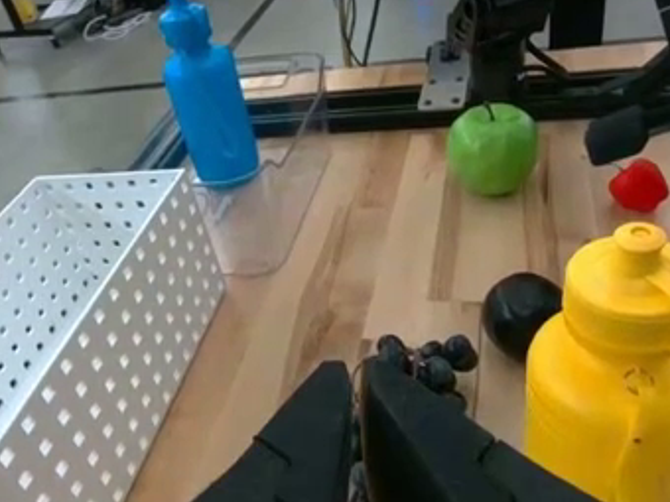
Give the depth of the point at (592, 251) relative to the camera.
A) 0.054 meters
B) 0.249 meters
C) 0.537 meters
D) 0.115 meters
B
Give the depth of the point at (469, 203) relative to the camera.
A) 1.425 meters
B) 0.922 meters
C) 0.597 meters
C
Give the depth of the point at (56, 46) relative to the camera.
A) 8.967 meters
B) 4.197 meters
B
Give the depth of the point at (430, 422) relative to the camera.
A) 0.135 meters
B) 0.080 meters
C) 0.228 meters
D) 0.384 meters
B
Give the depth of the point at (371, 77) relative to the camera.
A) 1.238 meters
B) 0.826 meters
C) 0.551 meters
B
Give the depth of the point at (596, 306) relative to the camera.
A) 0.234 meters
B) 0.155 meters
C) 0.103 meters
A
